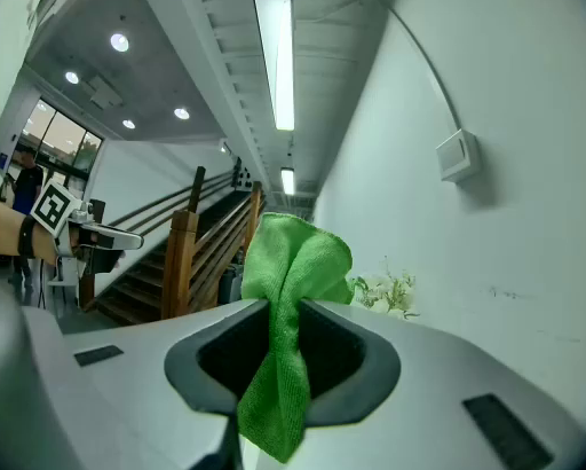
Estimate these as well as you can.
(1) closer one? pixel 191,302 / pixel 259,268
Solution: pixel 259,268
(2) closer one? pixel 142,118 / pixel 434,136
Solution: pixel 434,136
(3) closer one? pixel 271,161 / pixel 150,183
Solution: pixel 150,183
